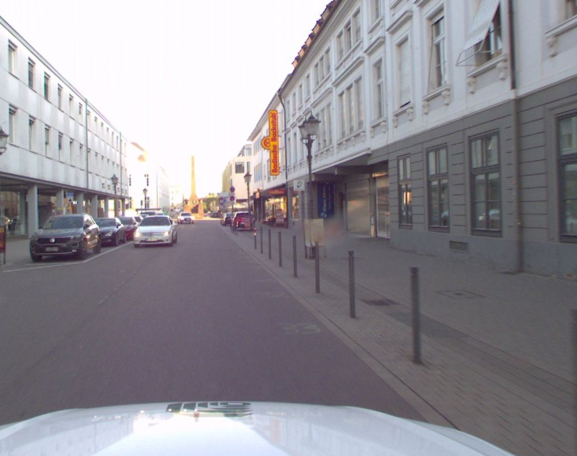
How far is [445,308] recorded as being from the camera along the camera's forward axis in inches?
331

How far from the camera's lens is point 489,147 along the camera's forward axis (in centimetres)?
1364

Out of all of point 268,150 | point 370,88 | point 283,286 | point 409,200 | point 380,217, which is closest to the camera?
point 283,286

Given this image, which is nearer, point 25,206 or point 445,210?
point 445,210

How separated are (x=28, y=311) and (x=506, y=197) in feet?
34.7

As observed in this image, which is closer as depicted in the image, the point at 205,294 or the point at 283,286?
the point at 205,294

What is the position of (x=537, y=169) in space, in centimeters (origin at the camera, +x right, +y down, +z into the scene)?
(503, -124, 1181)

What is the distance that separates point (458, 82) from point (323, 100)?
51.5 feet

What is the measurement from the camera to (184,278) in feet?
37.6

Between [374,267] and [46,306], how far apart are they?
846 cm

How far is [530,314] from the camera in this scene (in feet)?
25.8

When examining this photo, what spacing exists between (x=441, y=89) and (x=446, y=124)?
1034mm

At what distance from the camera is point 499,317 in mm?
7721

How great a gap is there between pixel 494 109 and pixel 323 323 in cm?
846

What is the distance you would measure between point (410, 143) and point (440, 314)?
11.1 m

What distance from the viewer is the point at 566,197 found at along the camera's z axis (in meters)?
11.1

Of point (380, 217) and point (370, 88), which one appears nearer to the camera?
point (370, 88)

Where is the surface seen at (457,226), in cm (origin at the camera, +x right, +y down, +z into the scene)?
(445, -8, 1518)

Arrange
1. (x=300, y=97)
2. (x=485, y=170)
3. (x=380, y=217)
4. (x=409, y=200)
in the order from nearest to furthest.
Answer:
(x=485, y=170) < (x=409, y=200) < (x=380, y=217) < (x=300, y=97)

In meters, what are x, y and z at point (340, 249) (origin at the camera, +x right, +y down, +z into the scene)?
(1.73, 0.75, 19.90)

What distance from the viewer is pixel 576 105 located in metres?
10.6

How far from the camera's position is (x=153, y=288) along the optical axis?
9.91 metres

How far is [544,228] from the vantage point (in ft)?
38.4
